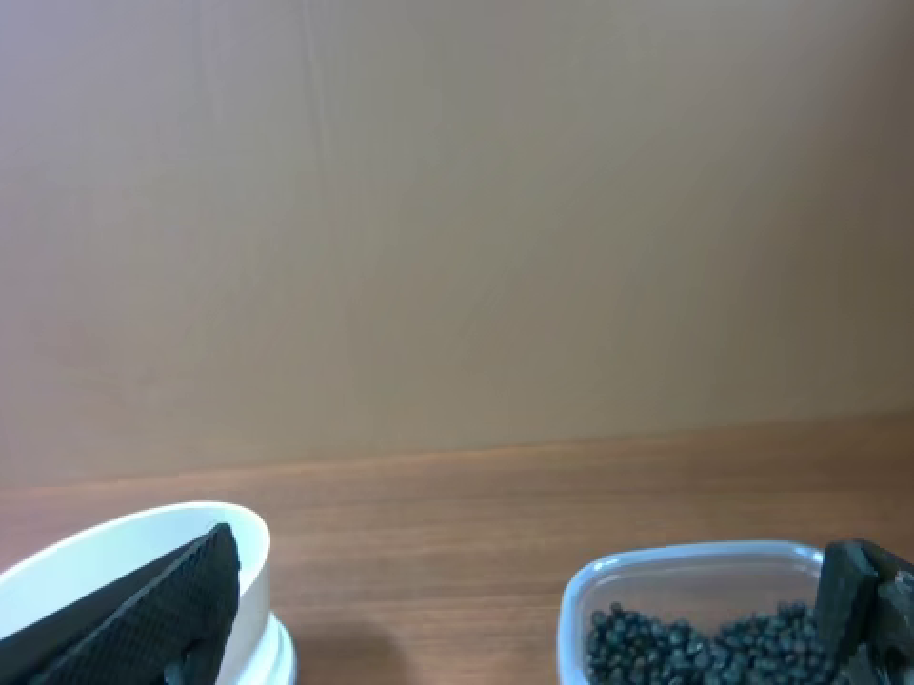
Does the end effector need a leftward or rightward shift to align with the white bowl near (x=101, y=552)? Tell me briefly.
Left, I think.
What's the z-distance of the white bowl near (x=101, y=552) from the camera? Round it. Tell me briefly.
Maybe 40 cm.
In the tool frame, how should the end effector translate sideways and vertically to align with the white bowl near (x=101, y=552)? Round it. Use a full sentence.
It's 29 cm to the left and 22 cm down in the gripper's frame.
